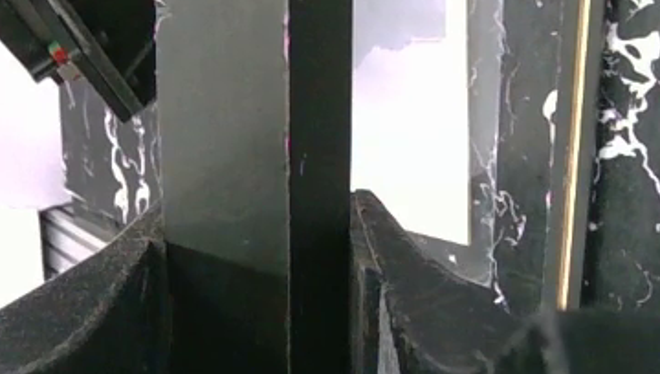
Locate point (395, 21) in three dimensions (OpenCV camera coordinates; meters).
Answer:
(0.040, -0.102, 0.481)

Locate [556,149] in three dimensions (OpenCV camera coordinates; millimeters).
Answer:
(121, -21, 429)

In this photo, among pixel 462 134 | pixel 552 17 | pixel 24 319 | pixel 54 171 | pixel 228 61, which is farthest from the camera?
pixel 54 171

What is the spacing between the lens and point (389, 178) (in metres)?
0.514

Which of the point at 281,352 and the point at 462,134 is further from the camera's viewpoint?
the point at 462,134

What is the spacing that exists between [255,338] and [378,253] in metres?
0.024

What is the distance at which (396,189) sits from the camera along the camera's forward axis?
513 mm

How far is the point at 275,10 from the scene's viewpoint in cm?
10.4

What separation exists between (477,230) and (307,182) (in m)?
0.377

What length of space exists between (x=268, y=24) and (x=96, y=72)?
7.02 inches

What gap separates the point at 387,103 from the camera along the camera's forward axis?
50.1 cm

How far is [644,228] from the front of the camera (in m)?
0.405

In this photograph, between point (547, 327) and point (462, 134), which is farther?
point (462, 134)

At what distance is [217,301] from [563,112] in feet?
1.107

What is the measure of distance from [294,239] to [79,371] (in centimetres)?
4.2

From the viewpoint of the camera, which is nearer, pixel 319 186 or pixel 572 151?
pixel 319 186

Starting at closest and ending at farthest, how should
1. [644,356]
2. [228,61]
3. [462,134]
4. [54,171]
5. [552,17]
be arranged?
[644,356]
[228,61]
[552,17]
[462,134]
[54,171]

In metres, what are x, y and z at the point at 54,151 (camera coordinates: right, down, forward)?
(-0.308, -0.040, 0.879)

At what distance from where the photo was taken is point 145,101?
291mm

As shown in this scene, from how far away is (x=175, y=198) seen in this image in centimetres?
11.7

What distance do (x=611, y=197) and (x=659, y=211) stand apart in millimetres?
25

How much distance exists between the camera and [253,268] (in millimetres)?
115

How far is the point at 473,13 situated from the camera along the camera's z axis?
0.444m
